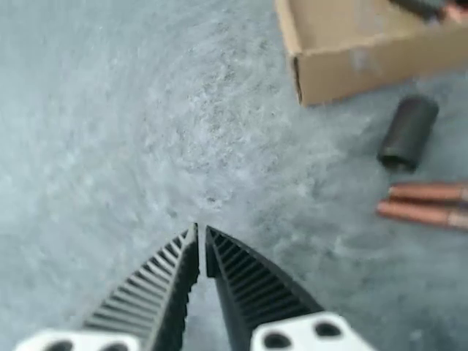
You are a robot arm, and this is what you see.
**Question:** Would you mind estimating how wide the sleeve is?
**Answer:** 17 millimetres

**Question:** Whats the length of the sleeve
**Answer:** 36 millimetres

**Question:** If I'm looking through this camera, how far away is the bolts?
**Answer:** 137 millimetres

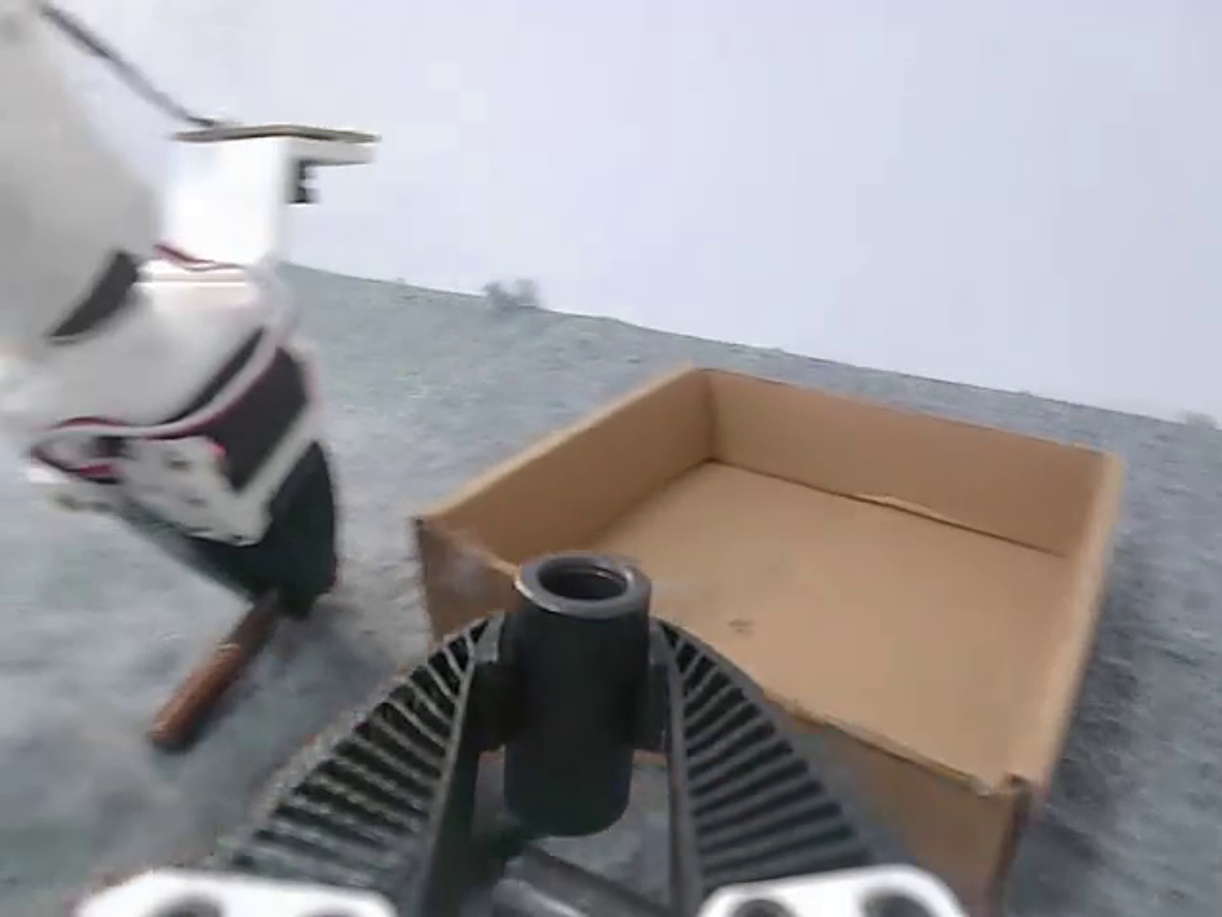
**Question:** Would you mind estimating how wide the black sleeve is?
**Answer:** 19 millimetres

**Question:** Whats the length of the black sleeve
**Answer:** 39 millimetres

**Question:** If I'm looking through this camera, how far away is the black sleeve?
**Answer:** 112 millimetres

